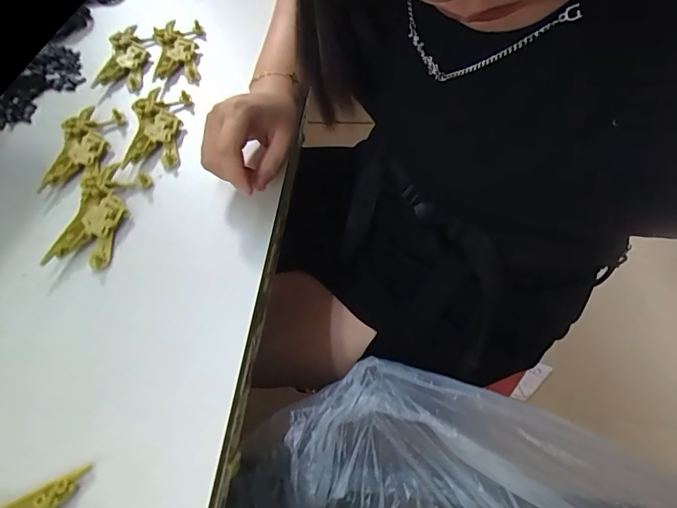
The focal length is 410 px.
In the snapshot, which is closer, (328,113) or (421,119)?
(328,113)

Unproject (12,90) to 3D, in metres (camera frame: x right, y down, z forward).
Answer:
(-0.329, -0.165, 0.418)

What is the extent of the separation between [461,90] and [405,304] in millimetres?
217

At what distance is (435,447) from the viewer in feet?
1.143

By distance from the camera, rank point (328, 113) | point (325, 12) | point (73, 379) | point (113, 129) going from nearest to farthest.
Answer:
point (325, 12), point (328, 113), point (73, 379), point (113, 129)

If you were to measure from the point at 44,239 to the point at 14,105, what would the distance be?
150 millimetres

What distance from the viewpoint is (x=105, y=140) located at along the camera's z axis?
394 millimetres

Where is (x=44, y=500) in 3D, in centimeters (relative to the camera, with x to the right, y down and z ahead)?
(-17.6, 14.7, 24.7)

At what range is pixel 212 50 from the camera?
0.480m

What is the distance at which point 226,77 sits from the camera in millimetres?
488

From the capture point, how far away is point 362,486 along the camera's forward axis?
34.5cm

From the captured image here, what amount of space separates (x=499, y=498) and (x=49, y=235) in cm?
45.6

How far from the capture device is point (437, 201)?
397mm

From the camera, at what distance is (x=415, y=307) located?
1.398ft

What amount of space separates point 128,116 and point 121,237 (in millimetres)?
147

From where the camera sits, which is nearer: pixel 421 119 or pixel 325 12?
pixel 325 12

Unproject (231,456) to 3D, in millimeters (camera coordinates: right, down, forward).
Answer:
(-71, 134, 274)

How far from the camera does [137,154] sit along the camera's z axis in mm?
388

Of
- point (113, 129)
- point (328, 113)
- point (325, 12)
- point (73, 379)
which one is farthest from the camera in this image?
point (113, 129)

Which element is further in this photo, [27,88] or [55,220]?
[27,88]

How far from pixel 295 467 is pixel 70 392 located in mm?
205

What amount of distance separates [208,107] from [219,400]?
0.314 m

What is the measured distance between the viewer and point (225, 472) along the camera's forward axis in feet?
0.875
